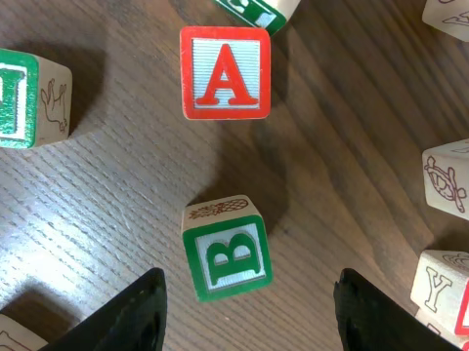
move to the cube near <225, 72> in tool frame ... left: 0.3 inches; up: 2.2 inches; forward: 1.5 inches
